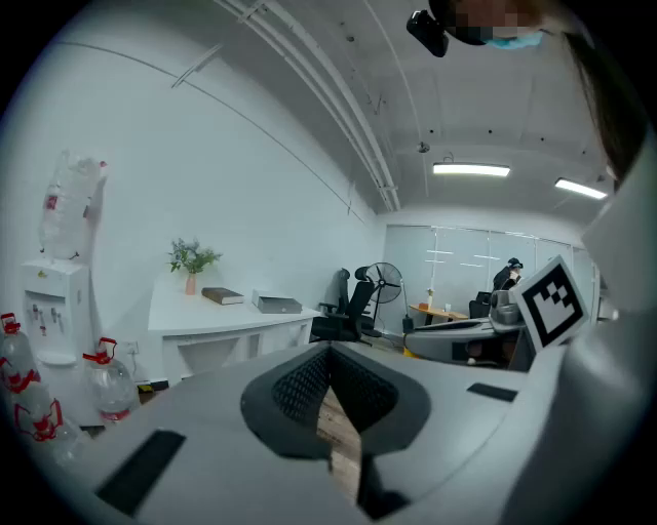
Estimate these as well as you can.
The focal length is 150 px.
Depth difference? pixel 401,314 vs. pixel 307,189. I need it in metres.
1.20
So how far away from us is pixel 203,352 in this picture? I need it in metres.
0.87
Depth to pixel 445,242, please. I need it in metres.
2.77
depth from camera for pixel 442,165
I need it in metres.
1.78
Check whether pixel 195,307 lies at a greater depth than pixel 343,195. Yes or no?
no
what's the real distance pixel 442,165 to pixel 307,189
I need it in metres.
2.07
